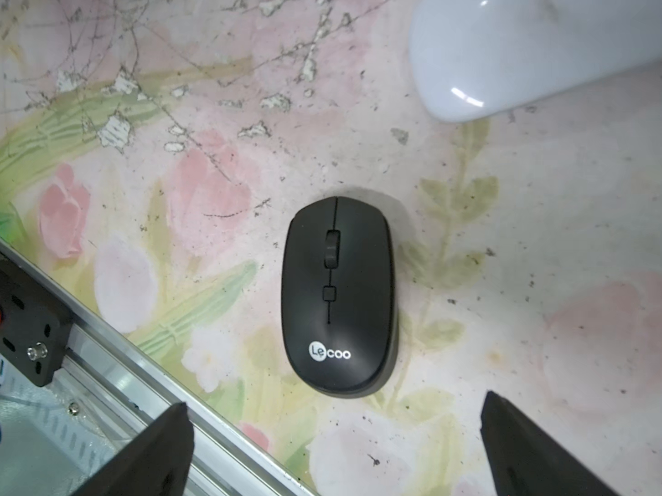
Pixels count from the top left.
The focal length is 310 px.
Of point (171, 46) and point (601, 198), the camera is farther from point (171, 46).
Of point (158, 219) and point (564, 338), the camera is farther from point (158, 219).
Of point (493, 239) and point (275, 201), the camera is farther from point (275, 201).
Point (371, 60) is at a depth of 149 millimeters.
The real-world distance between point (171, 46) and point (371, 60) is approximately 122 millimeters.
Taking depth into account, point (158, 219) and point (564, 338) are 238 millimeters apart.
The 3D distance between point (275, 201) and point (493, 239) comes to 115 millimeters.
